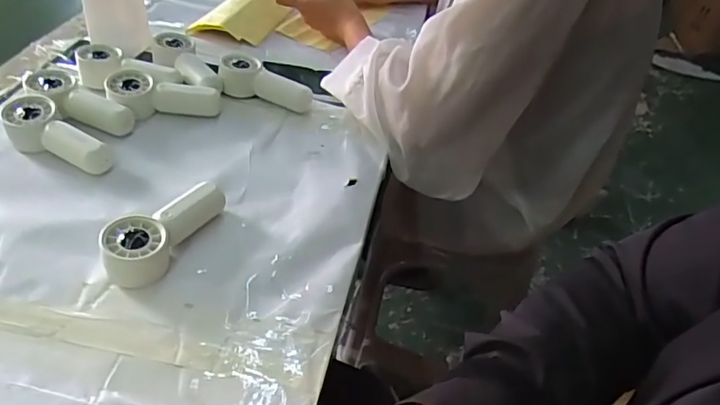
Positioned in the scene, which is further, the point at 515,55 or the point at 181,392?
the point at 515,55

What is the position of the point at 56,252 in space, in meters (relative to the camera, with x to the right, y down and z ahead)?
(-0.236, 0.039, 0.421)

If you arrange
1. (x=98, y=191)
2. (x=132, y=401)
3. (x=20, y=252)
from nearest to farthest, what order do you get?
(x=132, y=401)
(x=20, y=252)
(x=98, y=191)

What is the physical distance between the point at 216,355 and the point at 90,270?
126 millimetres

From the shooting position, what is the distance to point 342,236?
0.47 metres

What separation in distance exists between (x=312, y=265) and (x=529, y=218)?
1.316 feet

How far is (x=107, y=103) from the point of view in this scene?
53.3cm

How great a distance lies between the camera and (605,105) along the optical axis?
24.59 inches

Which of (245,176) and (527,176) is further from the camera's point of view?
(527,176)

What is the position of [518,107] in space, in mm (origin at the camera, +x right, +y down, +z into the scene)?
(165, -99, 564)

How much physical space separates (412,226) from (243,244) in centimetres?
41.8

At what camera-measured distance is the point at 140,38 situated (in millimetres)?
649

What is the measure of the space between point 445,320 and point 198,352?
0.97 meters

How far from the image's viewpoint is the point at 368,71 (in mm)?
566

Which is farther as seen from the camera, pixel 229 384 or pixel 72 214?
pixel 72 214

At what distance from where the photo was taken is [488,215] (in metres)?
0.74

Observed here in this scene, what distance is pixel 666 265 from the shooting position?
1.048 feet

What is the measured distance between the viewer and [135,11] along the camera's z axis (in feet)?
2.08

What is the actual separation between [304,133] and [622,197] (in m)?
1.41

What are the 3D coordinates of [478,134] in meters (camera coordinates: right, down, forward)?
(0.122, -0.070, 0.556)

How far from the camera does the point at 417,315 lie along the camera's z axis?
1298 mm

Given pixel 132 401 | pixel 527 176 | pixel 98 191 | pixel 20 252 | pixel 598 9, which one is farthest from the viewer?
pixel 527 176

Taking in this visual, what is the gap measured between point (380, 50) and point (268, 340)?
33.8 centimetres
